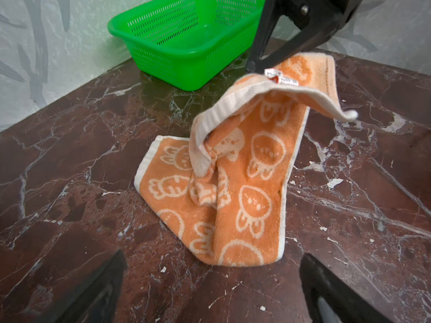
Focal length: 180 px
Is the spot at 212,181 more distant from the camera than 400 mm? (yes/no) no
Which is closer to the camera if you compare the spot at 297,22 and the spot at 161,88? the spot at 297,22
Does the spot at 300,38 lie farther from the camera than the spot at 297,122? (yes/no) no
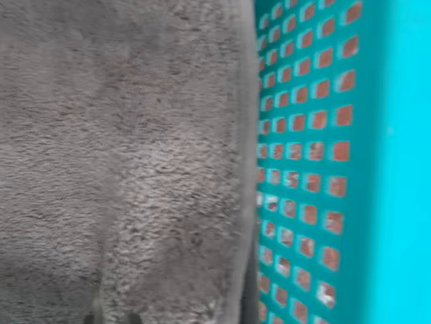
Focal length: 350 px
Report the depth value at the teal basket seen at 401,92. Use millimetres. 105 mm
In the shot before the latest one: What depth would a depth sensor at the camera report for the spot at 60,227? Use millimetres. 239 mm
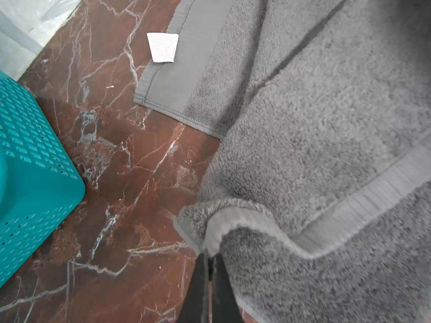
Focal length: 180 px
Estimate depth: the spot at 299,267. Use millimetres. 118 mm
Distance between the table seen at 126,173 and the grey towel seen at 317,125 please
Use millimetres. 200 mm
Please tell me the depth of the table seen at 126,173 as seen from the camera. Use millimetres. 215 mm
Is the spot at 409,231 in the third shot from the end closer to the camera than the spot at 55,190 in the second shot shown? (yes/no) no
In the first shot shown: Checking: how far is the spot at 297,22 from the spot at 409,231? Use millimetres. 270 mm
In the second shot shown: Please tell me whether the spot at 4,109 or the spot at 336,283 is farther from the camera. the spot at 4,109
